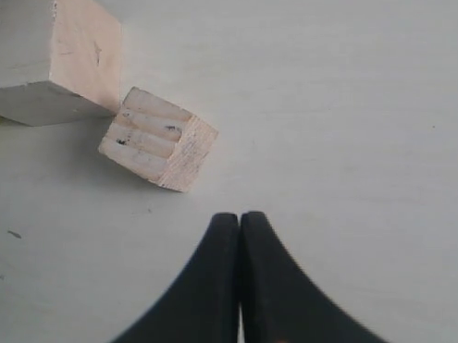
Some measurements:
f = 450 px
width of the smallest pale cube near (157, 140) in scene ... 0.07 metres.
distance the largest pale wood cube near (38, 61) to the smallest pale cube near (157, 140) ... 0.09 metres.
